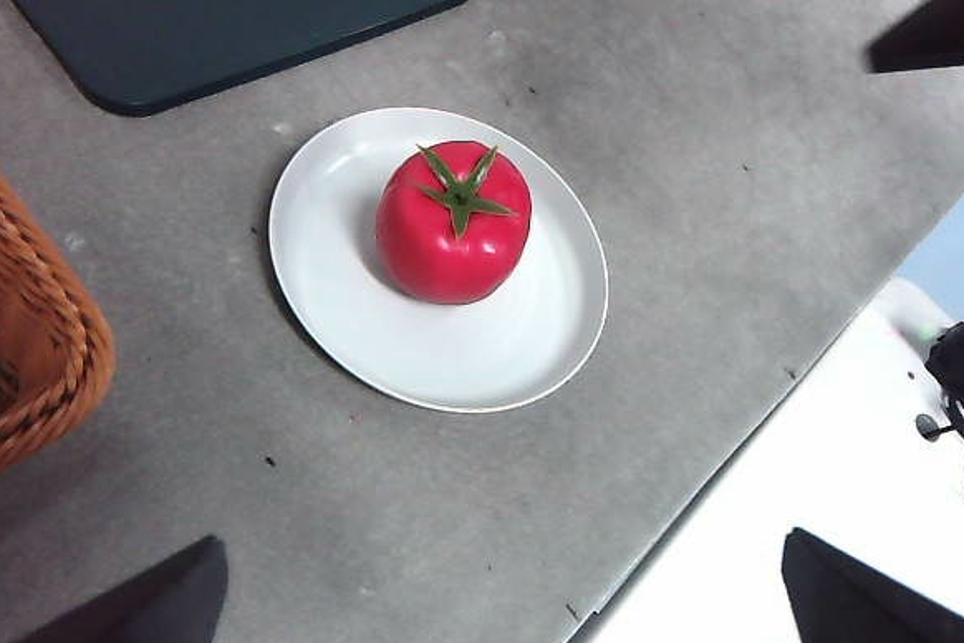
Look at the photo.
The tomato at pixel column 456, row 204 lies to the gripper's left.
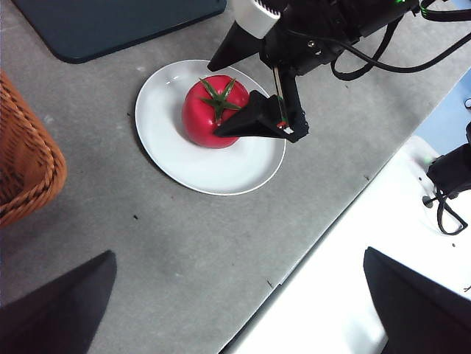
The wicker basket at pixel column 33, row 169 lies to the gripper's left.
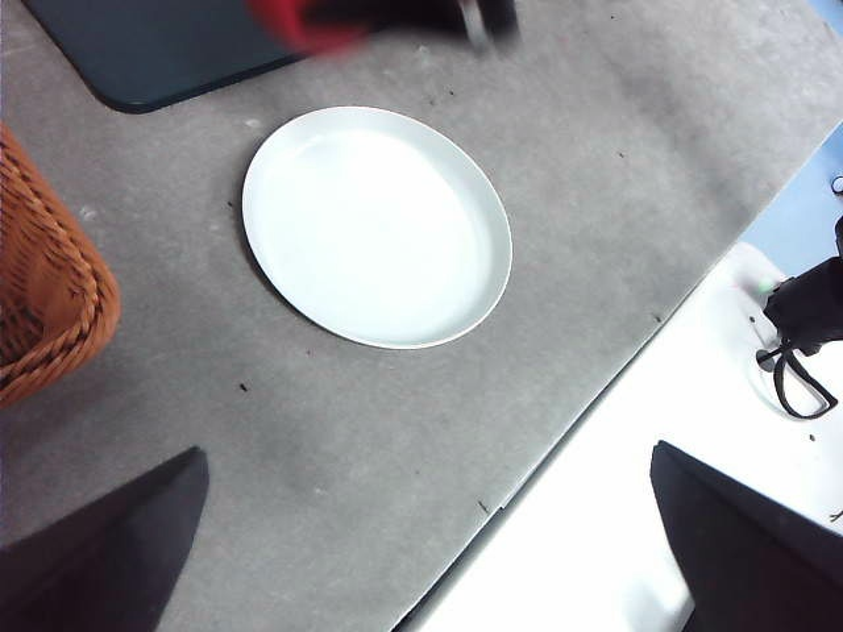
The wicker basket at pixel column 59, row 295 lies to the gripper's left.
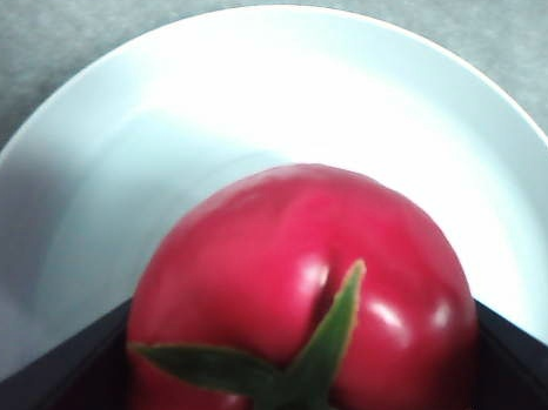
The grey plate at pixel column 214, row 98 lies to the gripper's left.
